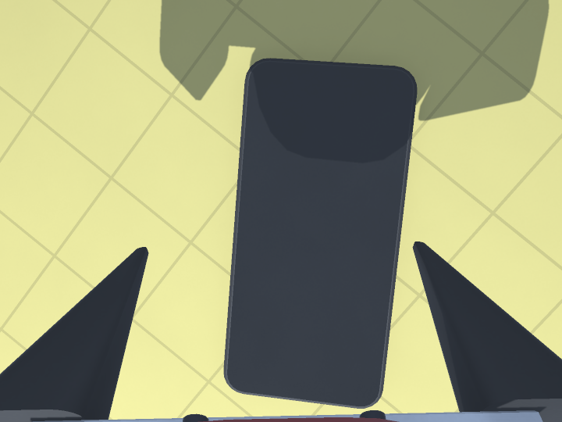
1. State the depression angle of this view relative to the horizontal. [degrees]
83 deg
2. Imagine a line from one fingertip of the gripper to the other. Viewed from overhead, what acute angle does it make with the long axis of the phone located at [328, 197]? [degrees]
84 deg
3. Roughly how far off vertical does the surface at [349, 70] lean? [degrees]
88 deg
